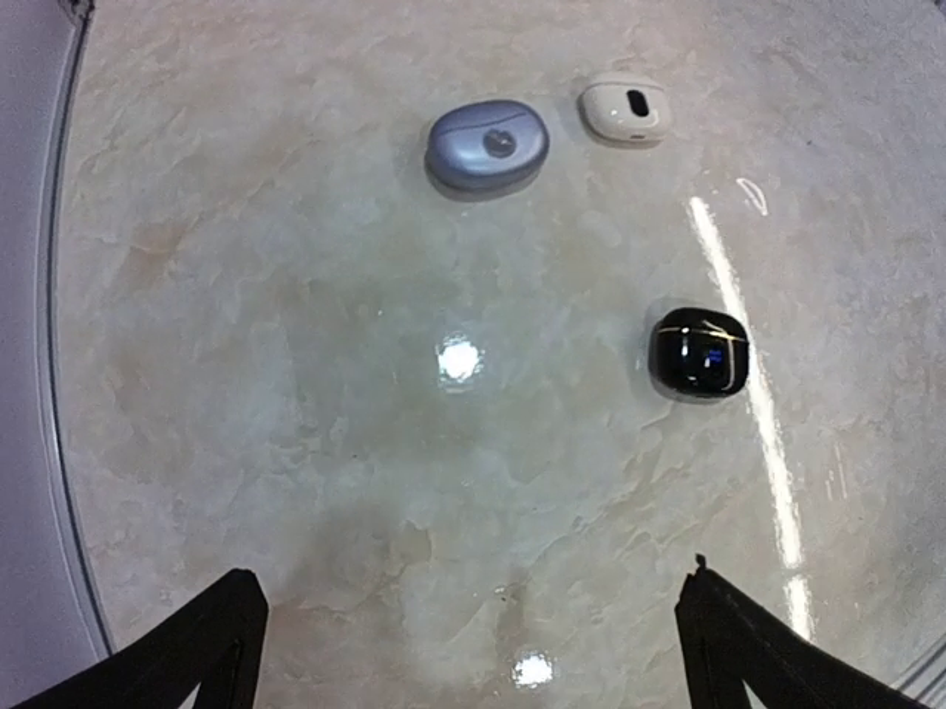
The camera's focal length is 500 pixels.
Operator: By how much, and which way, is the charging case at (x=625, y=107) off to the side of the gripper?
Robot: Right: 8.7 centimetres.
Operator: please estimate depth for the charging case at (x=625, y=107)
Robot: 25.2 centimetres.
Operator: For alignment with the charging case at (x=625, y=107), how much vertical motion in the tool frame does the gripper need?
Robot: Up: 10.4 centimetres.
